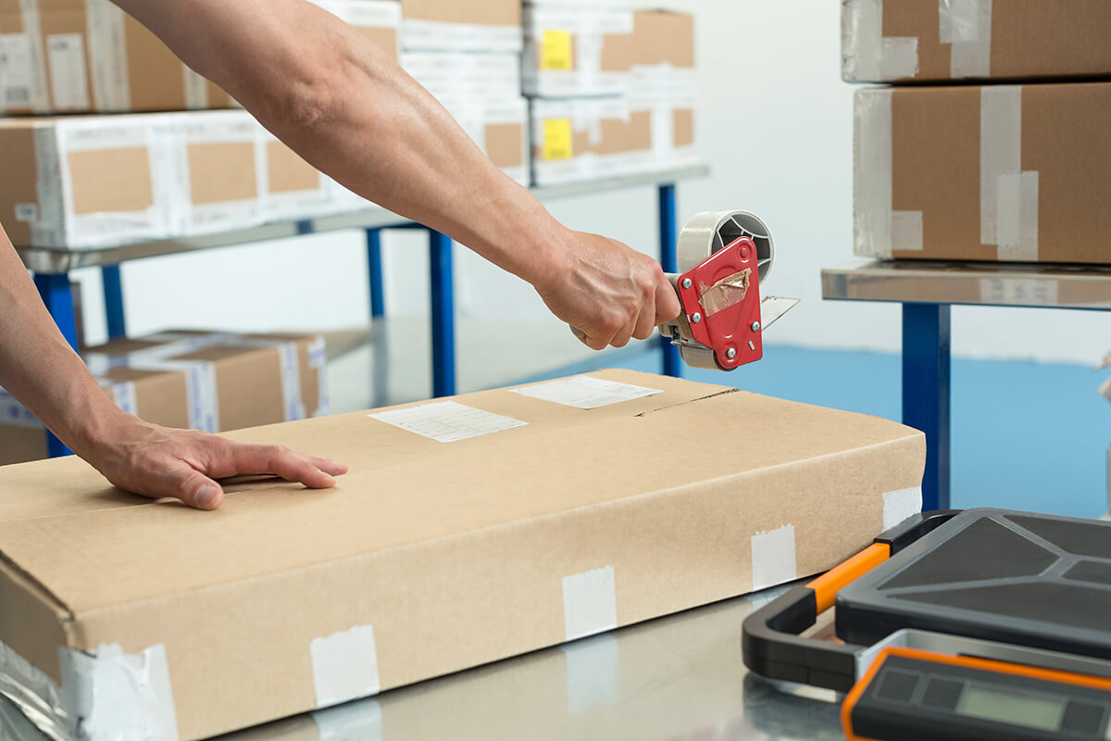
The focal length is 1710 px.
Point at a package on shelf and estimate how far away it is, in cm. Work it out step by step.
Location: (466, 73)
Opposite edges: (401, 65), (520, 80)
Size in pixels = √((520 − 401)² + (80 − 65)²) = 120 px
Real size ≈ 31.0 cm
Distance from the camera = focal length × real size ÷ size in pixels = 1710 × 31.0 ÷ 120 = 441.8 cm
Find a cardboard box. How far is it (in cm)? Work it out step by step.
Location: (610, 137)
Opposite edges: (532, 145), (692, 126)
Size in pixels = √((692 − 532)² + (145 − 126)²) = 161 px
Real size ≈ 45.8 cm
Distance from the camera = focal length × real size ÷ size in pixels = 1710 × 45.8 ÷ 161 = 486.4 cm
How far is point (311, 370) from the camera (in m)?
4.191
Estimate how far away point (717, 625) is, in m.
2.371
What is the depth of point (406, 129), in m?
2.329
